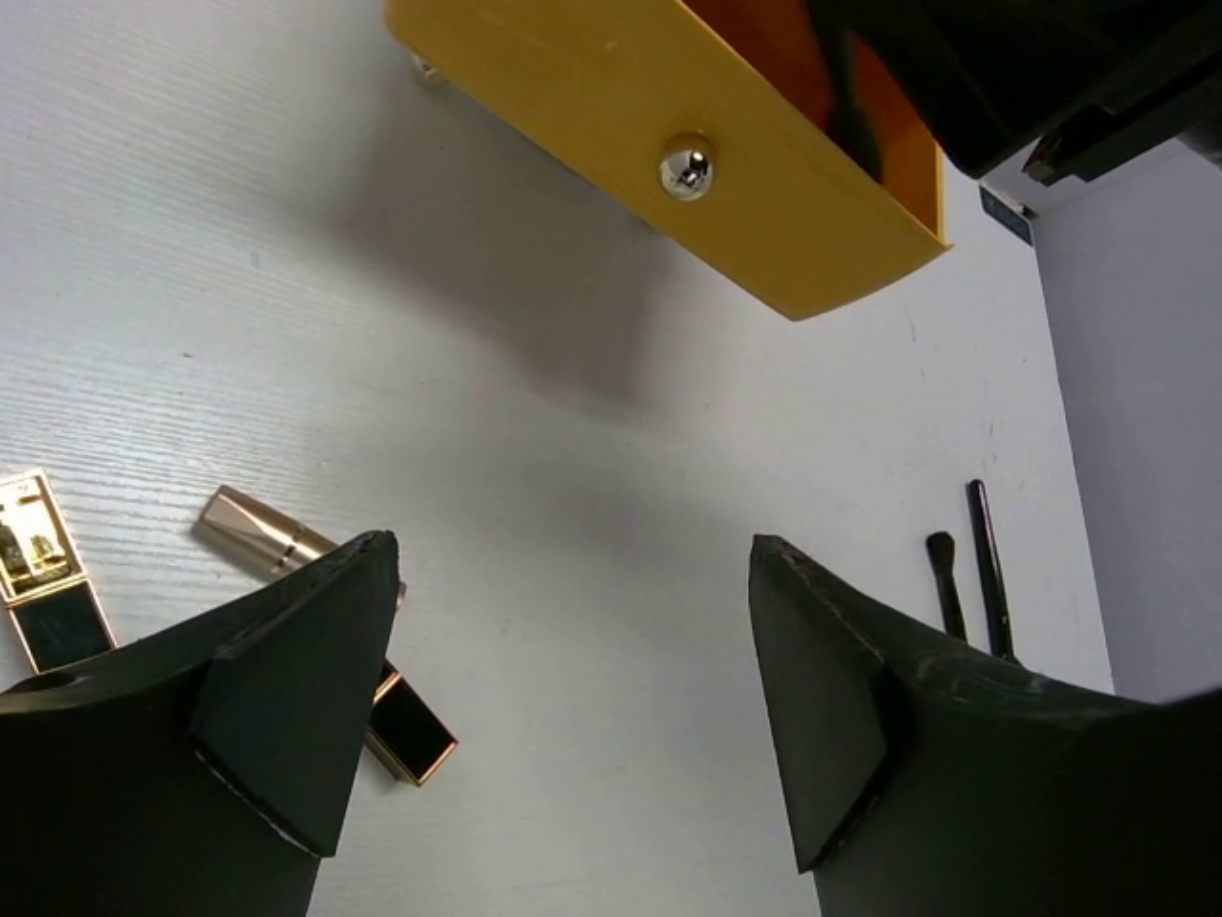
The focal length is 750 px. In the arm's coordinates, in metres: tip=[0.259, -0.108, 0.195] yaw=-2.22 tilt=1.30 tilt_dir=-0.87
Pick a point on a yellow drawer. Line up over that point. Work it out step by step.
Yellow drawer: at (604, 81)
Spot straight below the gripper: (294, 634)
Gap right in the image ~ 0.035 m
Gap up in the image ~ 0.174 m
Image right, in the arm's axes = (cos(yaw), sin(yaw)) = (cos(-2.22), sin(-2.22)) = (-0.605, -0.797)
Image up, in the arm's axes = (-sin(yaw), cos(yaw)) = (0.797, -0.605)
Move = gap right * image right + gap up * image up = 0.035 * (-0.605, -0.797) + 0.174 * (0.797, -0.605) = (0.118, -0.133) m
Goal = tip + move = (0.259, -0.108) + (0.118, -0.133) = (0.377, -0.241) m
Distance to move = sqrt(0.118**2 + (-0.133)**2) = 0.178 m
Lined up to begin with (within 0.02 m)? 0.178 >= 0.02, so no
